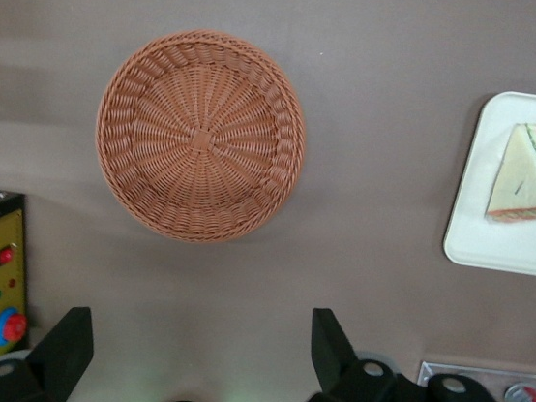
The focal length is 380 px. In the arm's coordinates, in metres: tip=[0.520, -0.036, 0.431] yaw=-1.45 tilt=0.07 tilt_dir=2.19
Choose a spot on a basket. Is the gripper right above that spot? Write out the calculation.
Basket: at (202, 136)
Spot straight below the gripper: (240, 173)
Gap right in the image ≈ -0.058 m
Gap up in the image ≈ 0.056 m
Image right, in the arm's axes = (cos(yaw), sin(yaw)) = (cos(-1.45), sin(-1.45)) = (0.121, -0.993)
Image up, in the arm's axes = (-sin(yaw), cos(yaw)) = (0.993, 0.121)
Move = gap right · image right + gap up · image up = -0.058 · (0.121, -0.993) + 0.056 · (0.993, 0.121) = (0.049, 0.064) m
New position = tip + move = (0.520, -0.036) + (0.049, 0.064) = (0.569, 0.028) m
Distance to move = √(0.049² + 0.064²) = 0.081 m
Lined up (within 0.02 m)? 0.081 ≥ 0.02, so no
